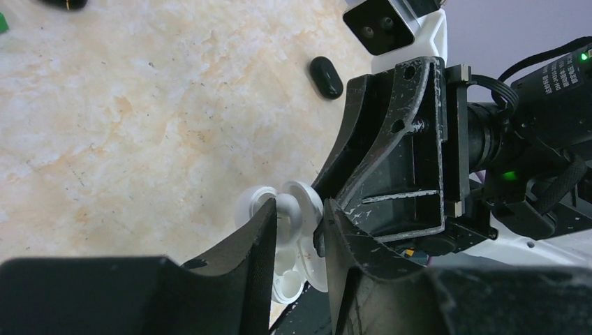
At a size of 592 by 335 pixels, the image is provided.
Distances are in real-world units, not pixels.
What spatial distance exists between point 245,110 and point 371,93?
20.7cm

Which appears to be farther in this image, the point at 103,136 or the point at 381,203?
the point at 103,136

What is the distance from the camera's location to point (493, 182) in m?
0.259

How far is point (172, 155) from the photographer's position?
315mm

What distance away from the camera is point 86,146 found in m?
0.276

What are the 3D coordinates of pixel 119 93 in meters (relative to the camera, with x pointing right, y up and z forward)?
(-0.184, 0.075, 0.302)

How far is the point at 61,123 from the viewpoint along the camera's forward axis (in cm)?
27.0

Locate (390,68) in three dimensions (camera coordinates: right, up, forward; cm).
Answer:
(6.4, 7.1, 21.5)

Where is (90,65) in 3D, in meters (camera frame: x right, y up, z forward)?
(-0.207, 0.100, 0.294)

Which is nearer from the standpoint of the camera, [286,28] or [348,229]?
[348,229]

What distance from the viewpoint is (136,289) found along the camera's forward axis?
0.031 m

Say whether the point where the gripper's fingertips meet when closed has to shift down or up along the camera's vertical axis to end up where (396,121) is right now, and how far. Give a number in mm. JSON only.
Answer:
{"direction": "up", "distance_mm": 45}

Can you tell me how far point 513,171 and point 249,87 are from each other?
0.299 metres

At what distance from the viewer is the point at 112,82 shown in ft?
0.987

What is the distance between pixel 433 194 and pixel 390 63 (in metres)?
0.099

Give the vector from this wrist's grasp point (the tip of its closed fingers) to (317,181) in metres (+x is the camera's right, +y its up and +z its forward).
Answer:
(0.010, 0.011, 0.036)

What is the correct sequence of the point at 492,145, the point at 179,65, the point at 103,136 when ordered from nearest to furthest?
the point at 492,145
the point at 103,136
the point at 179,65

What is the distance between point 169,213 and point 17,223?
11.3cm

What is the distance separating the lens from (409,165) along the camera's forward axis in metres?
0.181

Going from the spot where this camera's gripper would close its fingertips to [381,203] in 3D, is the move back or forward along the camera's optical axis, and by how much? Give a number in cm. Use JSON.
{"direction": "forward", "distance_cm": 2.2}

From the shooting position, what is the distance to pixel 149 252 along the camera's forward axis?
0.927 ft

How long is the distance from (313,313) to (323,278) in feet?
0.746

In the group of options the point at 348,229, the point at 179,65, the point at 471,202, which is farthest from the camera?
the point at 179,65

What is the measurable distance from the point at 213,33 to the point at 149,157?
0.590 ft

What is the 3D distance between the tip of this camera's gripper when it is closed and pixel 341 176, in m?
0.050

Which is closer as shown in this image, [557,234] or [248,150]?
[557,234]

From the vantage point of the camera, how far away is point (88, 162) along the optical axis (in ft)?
0.898
